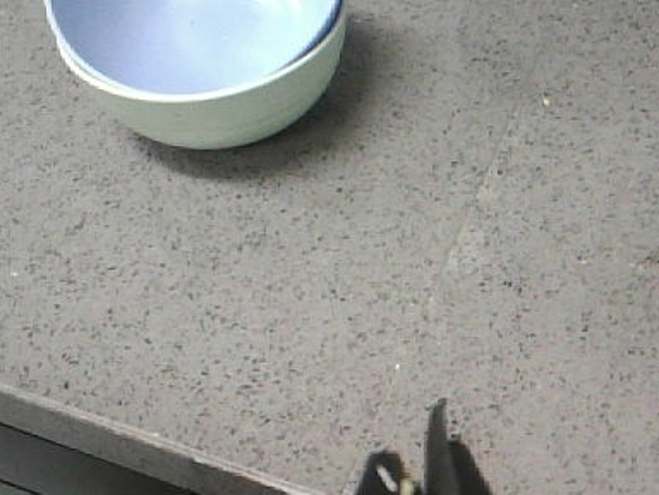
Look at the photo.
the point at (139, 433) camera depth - 32.6 centimetres.
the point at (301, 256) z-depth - 37.3 centimetres.
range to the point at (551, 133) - 40.4 centimetres.
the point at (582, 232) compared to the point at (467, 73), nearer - The point at (582, 232).
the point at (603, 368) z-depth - 31.8 centimetres.
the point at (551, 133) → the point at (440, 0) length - 12.3 centimetres.
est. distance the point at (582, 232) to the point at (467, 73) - 12.1 centimetres.
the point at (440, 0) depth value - 48.3 centimetres.
